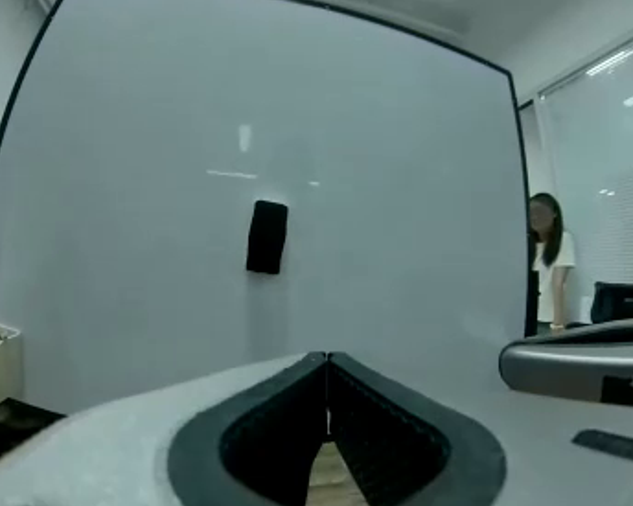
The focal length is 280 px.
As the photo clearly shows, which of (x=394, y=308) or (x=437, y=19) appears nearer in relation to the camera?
(x=394, y=308)

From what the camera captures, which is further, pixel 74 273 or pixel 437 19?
pixel 437 19

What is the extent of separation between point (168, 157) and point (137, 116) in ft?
0.33

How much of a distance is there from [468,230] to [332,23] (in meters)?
0.54

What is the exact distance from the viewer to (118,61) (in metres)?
0.38

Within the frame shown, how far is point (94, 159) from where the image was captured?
379 mm

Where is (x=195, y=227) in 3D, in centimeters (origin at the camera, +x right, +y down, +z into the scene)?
(-19.2, -3.8, 42.2)

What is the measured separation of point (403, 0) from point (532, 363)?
128.42 inches

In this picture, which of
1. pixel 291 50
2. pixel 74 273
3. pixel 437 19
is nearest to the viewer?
pixel 74 273

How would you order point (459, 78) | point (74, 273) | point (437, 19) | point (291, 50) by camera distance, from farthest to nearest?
point (437, 19) > point (459, 78) > point (291, 50) > point (74, 273)

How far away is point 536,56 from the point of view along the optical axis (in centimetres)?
151.6

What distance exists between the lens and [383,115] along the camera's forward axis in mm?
503

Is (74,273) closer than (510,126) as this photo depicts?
Yes

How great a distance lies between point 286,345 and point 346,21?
2.211 ft

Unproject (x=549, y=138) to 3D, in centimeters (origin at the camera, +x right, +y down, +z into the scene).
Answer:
(169.6, -78.8, 154.1)

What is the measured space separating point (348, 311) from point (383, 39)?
0.59 metres

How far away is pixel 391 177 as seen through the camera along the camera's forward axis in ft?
1.65

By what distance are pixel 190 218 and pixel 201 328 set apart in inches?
6.92

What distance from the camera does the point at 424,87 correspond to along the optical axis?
0.53m

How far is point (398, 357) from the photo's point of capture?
1.641 feet

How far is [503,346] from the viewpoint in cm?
56.8

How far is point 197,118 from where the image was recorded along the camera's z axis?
42.0 centimetres

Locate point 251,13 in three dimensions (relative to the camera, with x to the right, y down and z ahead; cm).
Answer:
(-13.8, -48.3, 43.8)
